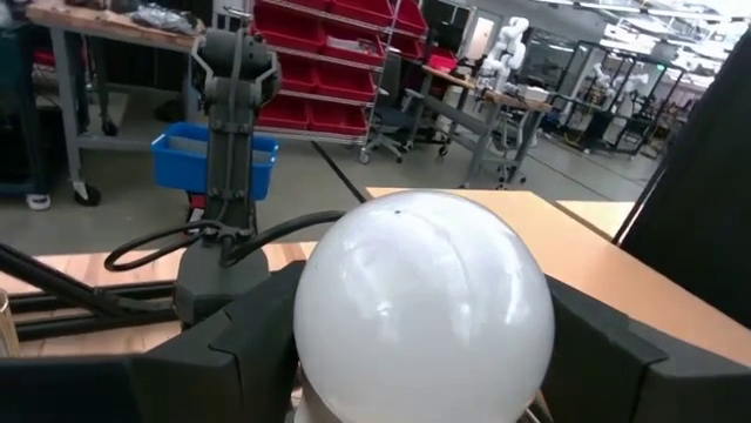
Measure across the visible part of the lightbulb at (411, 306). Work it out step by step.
Physical size: about 5.4 cm
Edges: (295, 306), (552, 306)
Size in pixels = 552 - 295 = 257 px
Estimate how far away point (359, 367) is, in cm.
7.1
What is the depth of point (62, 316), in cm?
46.8
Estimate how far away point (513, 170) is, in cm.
367.3
